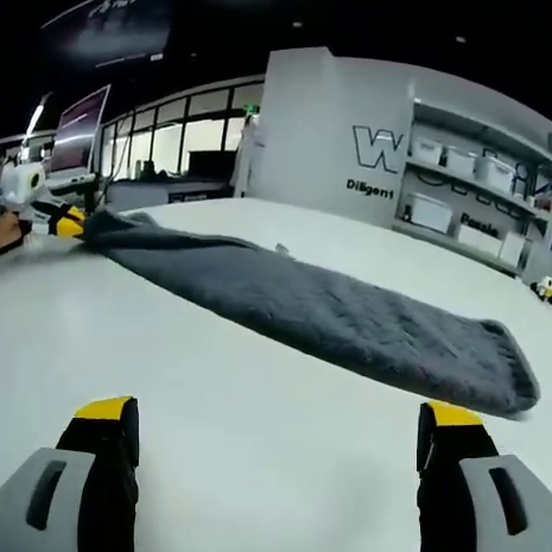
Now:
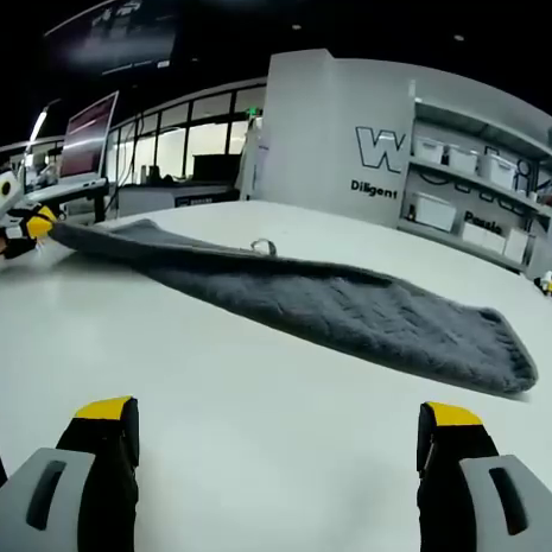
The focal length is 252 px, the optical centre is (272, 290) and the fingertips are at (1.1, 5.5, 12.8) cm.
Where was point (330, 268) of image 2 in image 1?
[322, 272]
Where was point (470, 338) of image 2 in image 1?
[471, 352]
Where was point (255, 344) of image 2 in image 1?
[250, 349]
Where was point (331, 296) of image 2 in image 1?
[325, 302]
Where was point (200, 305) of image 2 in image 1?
[191, 306]
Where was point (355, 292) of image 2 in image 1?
[351, 298]
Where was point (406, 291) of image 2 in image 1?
[405, 299]
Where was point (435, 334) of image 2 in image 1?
[433, 346]
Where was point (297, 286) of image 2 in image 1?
[288, 290]
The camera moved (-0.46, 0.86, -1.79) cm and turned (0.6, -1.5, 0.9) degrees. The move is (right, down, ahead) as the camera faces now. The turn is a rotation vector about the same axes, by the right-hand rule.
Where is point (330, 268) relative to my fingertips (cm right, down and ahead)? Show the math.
Match in image 1: (322, 272)
Lens distortion: small
With the camera's turn undone = (322, 272) rotated by (-0.6, 1.5, -0.9) degrees = (329, 274)
Parallax in y = 274 − 268 = 6 px, too small to triangulate
Depth by eye ≈ 31.2 cm
Right of the camera = (x − centre x) × depth ÷ focal length = (330 − 272) × 31.2 ÷ 252 = 7.2 cm
Down from the camera = (y − centre y) × depth ÷ focal length = (268 − 290) × 31.2 ÷ 252 = -2.7 cm
Offset = (right, down, depth) − fingertips = (7.2, -2.7, 31.2) − (1.1, 5.5, 12.8) = (6.1, -8.2, 18.4) cm
Between the fingers? no
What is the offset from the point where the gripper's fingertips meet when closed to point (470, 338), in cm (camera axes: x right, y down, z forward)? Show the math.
Match in image 1: (471, 352)
Lens distortion: too large to triangulate
Depth by eye ≈ 22.3 cm
Right of the camera ≈ 23.1 cm
Down from the camera ≈ 5.7 cm
Offset = (right, down, depth) − fingertips = (23.1, 5.7, 22.3) − (1.1, 5.5, 12.8) = (22.0, 0.2, 9.5) cm
Between the fingers? no
